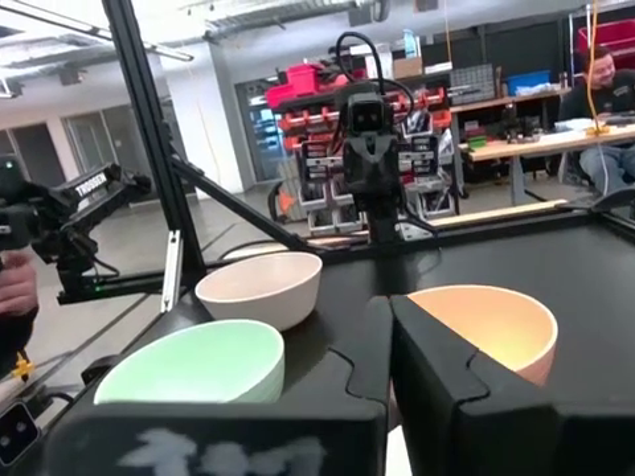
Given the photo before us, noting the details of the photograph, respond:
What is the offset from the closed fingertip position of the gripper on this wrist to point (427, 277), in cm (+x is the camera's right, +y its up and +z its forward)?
(15.6, -4.2, 54.5)

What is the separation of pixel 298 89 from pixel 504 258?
1.848 metres

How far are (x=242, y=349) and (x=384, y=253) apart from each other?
0.417m

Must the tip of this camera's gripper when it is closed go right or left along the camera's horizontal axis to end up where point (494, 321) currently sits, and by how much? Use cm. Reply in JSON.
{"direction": "right", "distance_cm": 13.7}

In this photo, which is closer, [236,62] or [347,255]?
[347,255]

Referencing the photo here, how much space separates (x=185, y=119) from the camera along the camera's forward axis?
5.005 m

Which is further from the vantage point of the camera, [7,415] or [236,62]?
[236,62]

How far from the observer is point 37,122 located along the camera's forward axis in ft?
15.756

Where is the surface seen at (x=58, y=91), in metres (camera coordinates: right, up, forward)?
(-2.806, 1.591, 4.752)

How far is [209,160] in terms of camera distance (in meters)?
5.067

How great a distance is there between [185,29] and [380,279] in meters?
4.924

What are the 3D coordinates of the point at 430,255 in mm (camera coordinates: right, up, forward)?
(200, -31, 739)

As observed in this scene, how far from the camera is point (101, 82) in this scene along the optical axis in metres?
4.728

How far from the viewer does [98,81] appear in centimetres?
472.6

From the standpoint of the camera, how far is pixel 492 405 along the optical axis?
5.3cm

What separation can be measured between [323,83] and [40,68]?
4.027 meters

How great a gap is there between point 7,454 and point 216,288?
298 mm

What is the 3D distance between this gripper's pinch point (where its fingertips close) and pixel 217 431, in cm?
7.8

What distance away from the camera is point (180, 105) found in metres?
4.979

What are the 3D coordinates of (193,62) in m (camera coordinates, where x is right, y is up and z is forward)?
(-1.391, 1.982, 4.868)

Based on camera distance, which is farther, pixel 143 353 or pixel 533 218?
pixel 533 218

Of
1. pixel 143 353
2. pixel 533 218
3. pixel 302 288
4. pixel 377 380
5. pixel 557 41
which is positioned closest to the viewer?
pixel 377 380

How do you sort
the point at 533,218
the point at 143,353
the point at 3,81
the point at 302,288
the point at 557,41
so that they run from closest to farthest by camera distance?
the point at 143,353 < the point at 302,288 < the point at 533,218 < the point at 557,41 < the point at 3,81

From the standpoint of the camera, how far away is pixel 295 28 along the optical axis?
477.2 centimetres

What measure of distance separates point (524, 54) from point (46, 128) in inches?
194.07

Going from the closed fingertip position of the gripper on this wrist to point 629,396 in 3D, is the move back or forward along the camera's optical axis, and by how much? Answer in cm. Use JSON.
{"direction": "forward", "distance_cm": 22.5}

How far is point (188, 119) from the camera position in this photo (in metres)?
5.003
